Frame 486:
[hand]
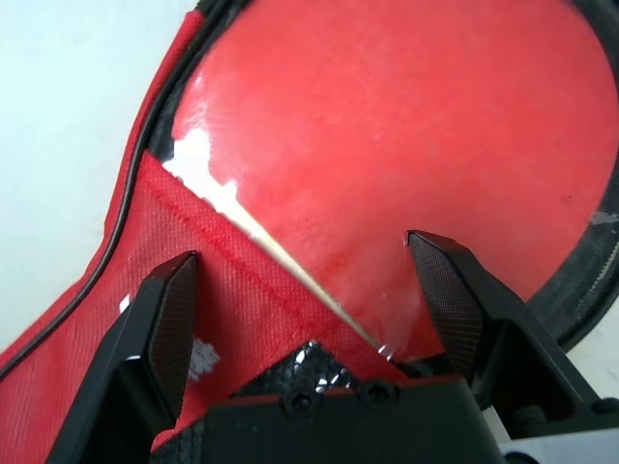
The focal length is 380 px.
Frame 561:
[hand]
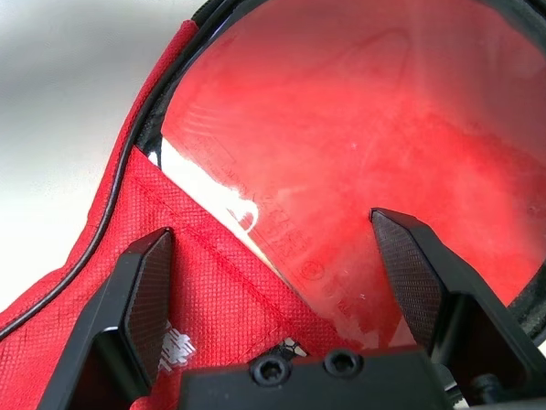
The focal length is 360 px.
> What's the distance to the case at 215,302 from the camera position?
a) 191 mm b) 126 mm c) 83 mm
b
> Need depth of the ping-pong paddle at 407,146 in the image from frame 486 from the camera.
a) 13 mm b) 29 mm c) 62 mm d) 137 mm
d
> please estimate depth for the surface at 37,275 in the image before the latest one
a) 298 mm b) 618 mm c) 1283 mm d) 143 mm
d
